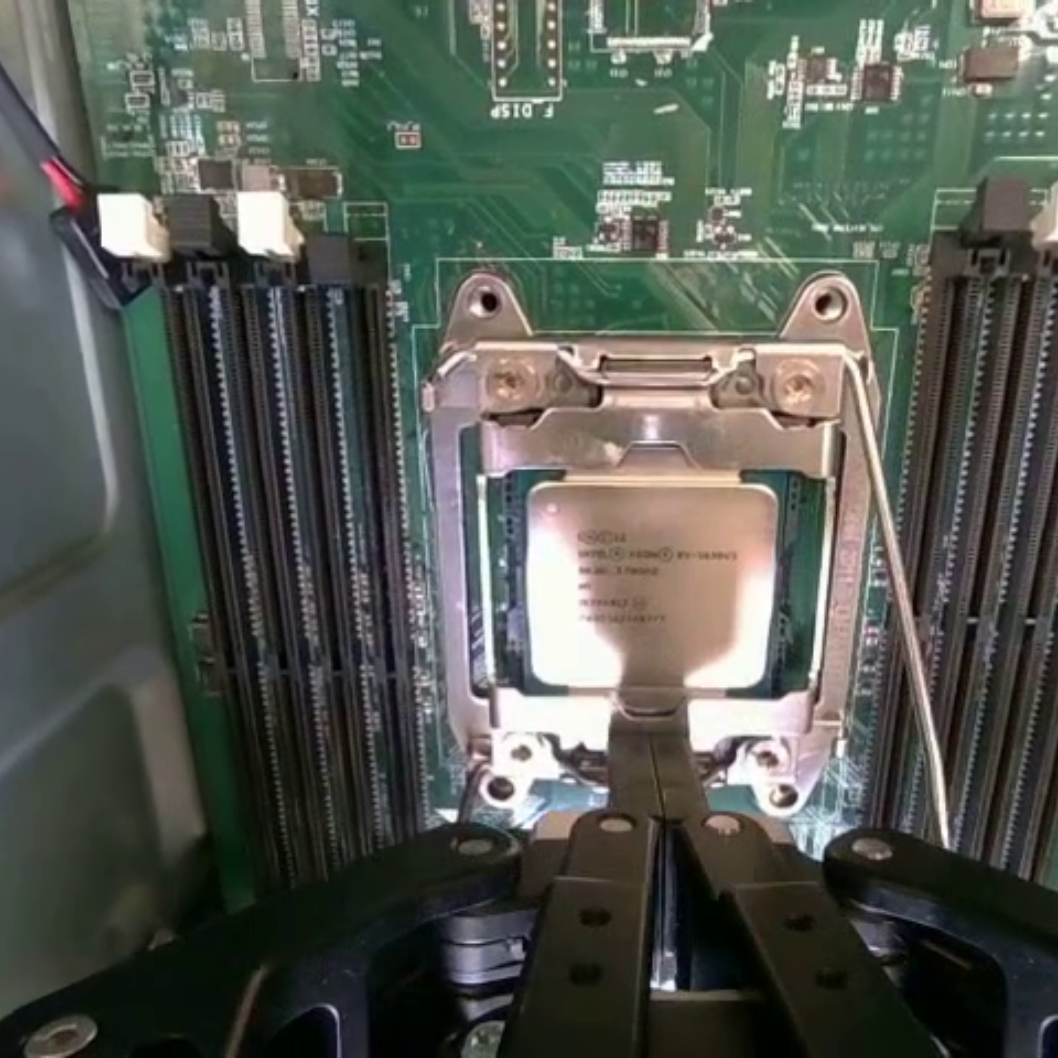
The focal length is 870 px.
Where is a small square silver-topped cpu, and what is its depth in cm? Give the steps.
Location: (649, 571)
Endpoints: (525, 583), (774, 583)
Span in pixels = 774 − 525 = 249 px
Real span ≈ 4.3 cm
Distance = focal length × real span ÷ span in pixels = 870 × 4.3 ÷ 249 = 15.0 cm
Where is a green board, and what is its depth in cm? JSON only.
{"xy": [801, 137], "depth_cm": 13.4}
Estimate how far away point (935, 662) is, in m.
0.158
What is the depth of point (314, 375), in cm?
14.6
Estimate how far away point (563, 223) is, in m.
0.140
